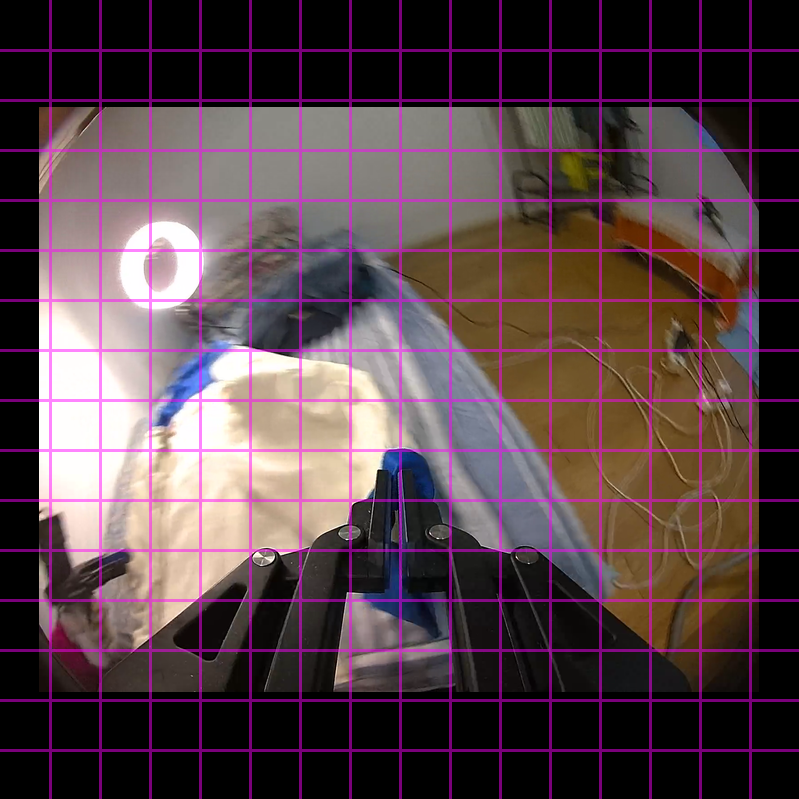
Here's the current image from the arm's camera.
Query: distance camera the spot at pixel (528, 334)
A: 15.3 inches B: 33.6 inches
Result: B
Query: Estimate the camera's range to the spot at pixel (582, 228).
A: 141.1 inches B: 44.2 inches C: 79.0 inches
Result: B
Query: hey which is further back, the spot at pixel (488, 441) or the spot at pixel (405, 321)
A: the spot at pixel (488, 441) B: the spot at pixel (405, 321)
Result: B
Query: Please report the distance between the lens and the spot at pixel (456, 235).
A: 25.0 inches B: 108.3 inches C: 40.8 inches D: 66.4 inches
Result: D
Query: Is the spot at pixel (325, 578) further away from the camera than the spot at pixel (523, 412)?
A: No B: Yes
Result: A
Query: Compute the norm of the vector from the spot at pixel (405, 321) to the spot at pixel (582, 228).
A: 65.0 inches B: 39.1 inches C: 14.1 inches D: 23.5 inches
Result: A
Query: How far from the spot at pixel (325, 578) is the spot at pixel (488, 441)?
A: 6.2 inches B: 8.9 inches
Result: B
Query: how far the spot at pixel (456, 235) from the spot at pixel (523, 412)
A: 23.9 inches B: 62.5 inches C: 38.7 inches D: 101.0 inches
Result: B
